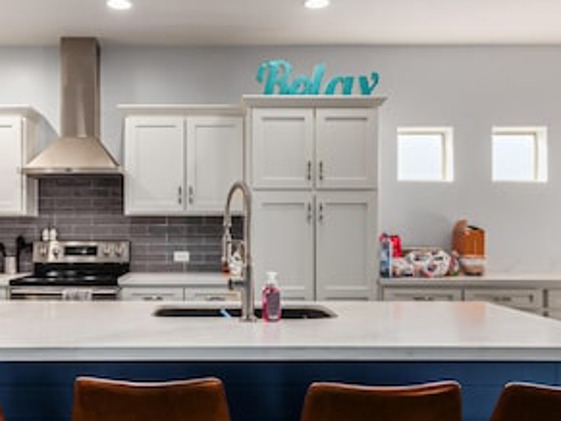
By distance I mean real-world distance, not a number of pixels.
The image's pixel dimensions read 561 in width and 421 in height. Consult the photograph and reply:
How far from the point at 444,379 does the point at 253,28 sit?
3.23 metres

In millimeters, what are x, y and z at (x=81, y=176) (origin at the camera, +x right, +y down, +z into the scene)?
(-1639, -278, 5106)

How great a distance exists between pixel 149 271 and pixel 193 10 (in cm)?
212

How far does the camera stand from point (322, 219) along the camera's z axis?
15.6 ft

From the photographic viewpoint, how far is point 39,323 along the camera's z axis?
7.54 ft

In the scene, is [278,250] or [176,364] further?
[278,250]

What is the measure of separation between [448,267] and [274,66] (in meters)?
2.01

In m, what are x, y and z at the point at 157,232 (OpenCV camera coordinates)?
(-1.03, 0.18, 5.22)

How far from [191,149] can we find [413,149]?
76.3 inches

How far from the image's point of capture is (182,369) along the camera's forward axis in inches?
87.0

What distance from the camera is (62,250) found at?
5055 mm

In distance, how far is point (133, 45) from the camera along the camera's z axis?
517 centimetres

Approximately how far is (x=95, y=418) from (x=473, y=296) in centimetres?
373

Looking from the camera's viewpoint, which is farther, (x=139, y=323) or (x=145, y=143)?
(x=145, y=143)

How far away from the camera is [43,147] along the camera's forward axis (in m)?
5.07

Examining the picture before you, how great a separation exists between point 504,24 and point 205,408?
417cm

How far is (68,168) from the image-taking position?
4657 millimetres

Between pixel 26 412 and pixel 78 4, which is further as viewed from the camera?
pixel 78 4

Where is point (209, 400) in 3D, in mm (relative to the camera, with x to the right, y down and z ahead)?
(-203, 523, 1780)

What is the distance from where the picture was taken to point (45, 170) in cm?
464

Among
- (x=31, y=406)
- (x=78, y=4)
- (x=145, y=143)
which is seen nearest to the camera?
(x=31, y=406)

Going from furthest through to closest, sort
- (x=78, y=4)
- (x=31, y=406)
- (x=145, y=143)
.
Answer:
(x=145, y=143) → (x=78, y=4) → (x=31, y=406)

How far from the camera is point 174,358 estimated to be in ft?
6.46
